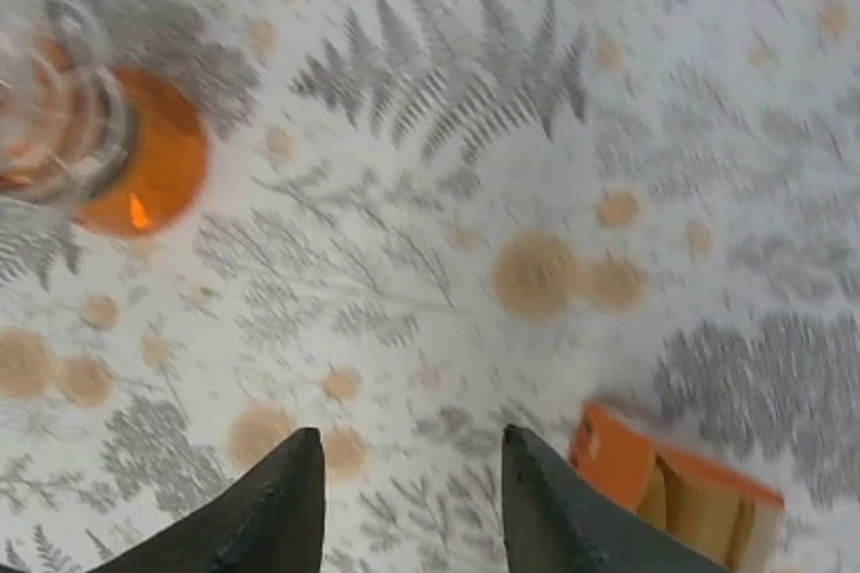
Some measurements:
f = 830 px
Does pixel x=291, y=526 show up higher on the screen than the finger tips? No.
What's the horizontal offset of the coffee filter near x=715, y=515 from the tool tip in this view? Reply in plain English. The sideways correction needed to align the end effector with the coffee filter near x=715, y=515 is 119 mm right.
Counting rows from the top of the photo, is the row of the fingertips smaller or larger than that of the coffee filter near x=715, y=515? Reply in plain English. The row number is smaller for the fingertips.
